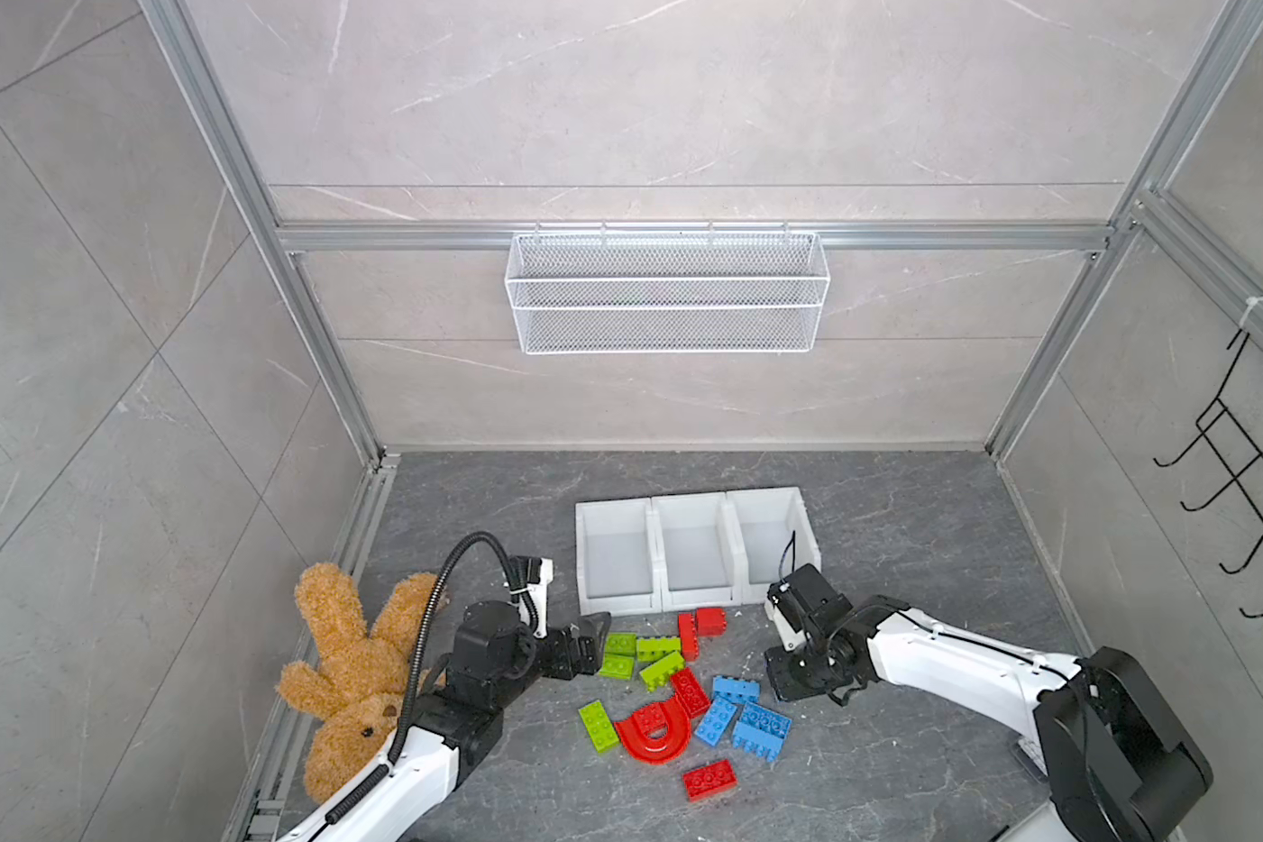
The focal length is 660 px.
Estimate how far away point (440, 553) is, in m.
1.087
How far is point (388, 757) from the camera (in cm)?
53.8
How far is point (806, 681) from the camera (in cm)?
79.4
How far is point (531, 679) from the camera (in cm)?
72.1
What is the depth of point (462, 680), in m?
0.645
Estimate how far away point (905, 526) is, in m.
1.125
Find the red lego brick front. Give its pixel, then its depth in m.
(716, 776), 0.835 m
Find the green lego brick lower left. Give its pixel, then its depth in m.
(618, 667), 0.945 m
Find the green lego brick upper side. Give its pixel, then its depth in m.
(645, 649), 0.944 m
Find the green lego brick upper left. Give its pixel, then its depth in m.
(626, 643), 0.975 m
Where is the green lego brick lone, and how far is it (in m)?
(599, 727), 0.876 m
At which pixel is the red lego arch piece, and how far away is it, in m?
(656, 736), 0.887 m
